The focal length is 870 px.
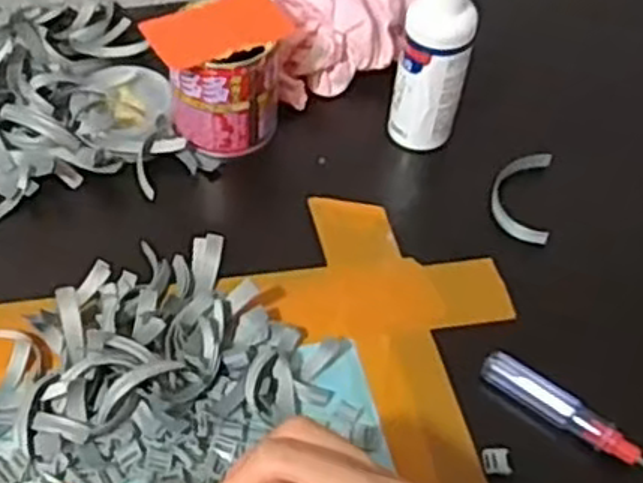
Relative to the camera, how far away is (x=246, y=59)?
1.621 feet

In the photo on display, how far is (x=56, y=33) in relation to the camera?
0.608 meters

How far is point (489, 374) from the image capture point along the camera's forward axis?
17.62 inches

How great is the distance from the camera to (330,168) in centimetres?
57.6

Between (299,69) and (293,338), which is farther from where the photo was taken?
(299,69)

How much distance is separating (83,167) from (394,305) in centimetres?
20.7

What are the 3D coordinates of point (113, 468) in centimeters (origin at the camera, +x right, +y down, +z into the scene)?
(-9.8, 10.6, 39.2)

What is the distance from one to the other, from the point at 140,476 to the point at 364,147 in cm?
27.6

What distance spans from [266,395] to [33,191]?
7.73 inches

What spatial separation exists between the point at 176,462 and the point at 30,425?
0.234 feet

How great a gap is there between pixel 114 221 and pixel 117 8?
0.646 ft

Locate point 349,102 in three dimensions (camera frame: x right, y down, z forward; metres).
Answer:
(0.017, -0.090, 0.583)

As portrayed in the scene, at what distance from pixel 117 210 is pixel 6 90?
0.107 m

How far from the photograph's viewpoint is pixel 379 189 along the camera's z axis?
576mm

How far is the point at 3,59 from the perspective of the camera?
0.536m

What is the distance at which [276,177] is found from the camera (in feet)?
1.902

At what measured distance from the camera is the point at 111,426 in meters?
0.400

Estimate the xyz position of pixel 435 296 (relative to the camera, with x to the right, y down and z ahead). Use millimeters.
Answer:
(60, 30, 476)

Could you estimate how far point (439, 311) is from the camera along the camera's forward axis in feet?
1.541
